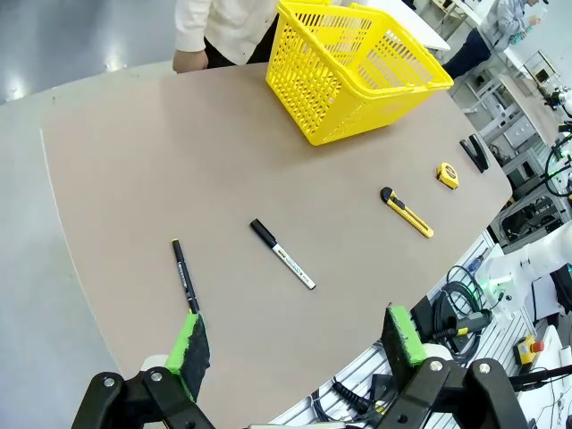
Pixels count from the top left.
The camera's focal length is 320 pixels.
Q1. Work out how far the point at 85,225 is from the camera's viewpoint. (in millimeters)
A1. Approximately 388 mm

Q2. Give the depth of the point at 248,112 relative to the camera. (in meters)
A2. Approximately 0.584 m

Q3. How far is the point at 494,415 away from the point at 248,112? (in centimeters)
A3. Approximately 59.2 cm

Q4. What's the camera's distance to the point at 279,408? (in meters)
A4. Approximately 0.384 m

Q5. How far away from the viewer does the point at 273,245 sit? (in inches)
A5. Approximately 18.9 in

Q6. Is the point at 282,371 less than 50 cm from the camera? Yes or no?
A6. Yes

